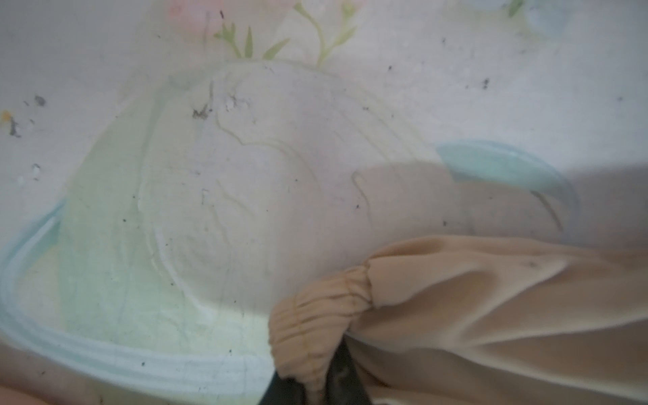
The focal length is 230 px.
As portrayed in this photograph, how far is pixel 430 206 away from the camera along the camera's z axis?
9.2cm

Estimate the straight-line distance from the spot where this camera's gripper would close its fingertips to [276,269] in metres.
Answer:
0.03

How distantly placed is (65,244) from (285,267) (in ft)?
0.36

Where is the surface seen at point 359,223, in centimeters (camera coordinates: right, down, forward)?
(1.8, 1.1, 9.6)

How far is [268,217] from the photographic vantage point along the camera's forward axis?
0.10 m

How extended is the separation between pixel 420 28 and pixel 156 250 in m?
0.14

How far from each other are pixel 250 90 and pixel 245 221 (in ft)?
0.17

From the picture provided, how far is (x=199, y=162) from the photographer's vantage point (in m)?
0.10

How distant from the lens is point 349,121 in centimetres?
9.3

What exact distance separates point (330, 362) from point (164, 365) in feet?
0.31

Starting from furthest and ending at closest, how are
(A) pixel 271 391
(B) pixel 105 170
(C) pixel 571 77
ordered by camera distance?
(B) pixel 105 170, (C) pixel 571 77, (A) pixel 271 391

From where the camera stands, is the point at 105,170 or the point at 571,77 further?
the point at 105,170

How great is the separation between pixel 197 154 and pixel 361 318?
0.10 meters

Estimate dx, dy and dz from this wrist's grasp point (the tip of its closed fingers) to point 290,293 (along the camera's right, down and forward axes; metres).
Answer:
(-0.011, -0.010, 0.007)

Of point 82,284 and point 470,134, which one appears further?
point 82,284

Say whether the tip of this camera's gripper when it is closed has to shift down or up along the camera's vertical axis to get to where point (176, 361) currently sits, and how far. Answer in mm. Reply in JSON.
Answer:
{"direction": "down", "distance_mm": 24}

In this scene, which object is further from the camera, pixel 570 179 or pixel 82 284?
pixel 82 284

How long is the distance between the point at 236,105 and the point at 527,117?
0.12 meters

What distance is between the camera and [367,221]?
0.313 feet

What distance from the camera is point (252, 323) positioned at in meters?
0.10

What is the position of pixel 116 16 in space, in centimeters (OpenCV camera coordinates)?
(-8.9, -7.4, 10.1)

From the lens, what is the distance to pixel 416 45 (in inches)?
3.49

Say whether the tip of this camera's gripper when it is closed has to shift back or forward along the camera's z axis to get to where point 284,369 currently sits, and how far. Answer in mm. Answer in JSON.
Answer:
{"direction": "back", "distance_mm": 29}

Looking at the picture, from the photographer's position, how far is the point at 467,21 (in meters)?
0.09

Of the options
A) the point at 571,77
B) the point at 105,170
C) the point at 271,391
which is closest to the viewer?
the point at 271,391

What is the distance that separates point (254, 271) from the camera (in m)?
0.10

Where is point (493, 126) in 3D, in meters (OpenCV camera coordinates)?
(0.069, -0.025, 0.088)
